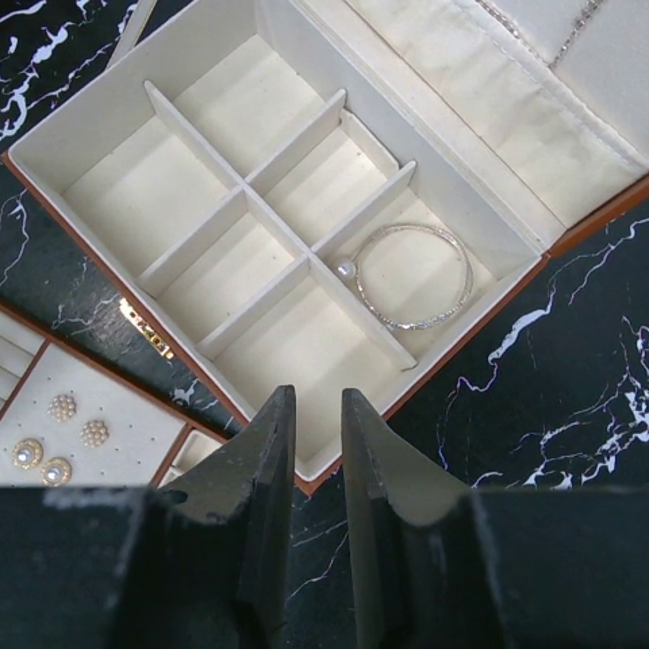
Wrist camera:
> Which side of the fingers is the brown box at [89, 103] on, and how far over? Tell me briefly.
Should be 0.120 metres left.
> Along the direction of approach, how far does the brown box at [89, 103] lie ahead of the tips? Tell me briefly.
0.187 metres from the fingertips.
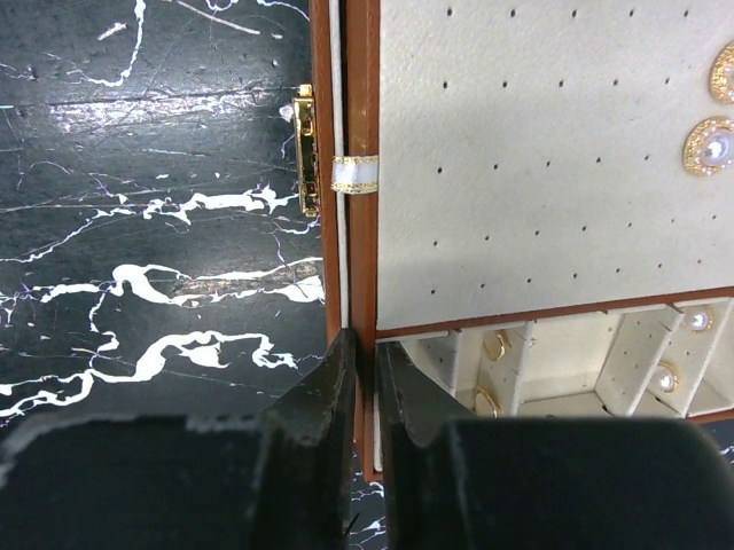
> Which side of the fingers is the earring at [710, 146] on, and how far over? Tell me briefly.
Should be 0.097 metres right.
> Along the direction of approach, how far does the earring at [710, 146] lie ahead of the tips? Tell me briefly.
0.027 metres from the fingertips.
